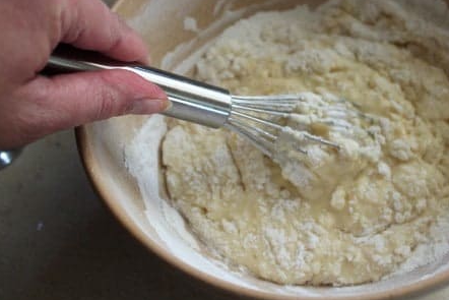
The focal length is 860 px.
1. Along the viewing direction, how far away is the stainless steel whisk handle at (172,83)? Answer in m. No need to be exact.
0.43 m.
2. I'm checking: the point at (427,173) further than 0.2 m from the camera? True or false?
True.
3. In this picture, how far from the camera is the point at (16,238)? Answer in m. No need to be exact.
0.49 m.
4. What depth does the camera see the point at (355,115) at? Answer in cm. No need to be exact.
50 cm.
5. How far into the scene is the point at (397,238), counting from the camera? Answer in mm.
466 mm.
